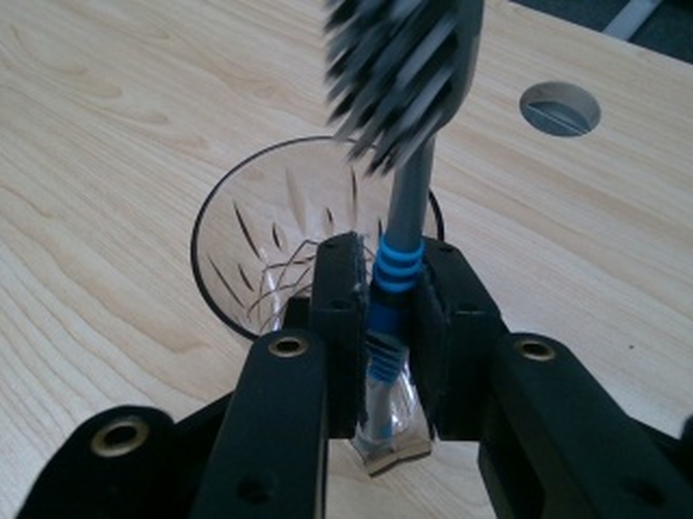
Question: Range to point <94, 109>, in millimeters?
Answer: 322 mm

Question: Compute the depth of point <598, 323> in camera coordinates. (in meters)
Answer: 0.23 m

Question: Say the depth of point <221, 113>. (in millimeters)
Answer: 313 mm

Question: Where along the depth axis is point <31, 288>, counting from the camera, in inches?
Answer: 10 in

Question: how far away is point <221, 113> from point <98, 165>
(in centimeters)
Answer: 8 cm

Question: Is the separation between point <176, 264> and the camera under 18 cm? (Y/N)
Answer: N

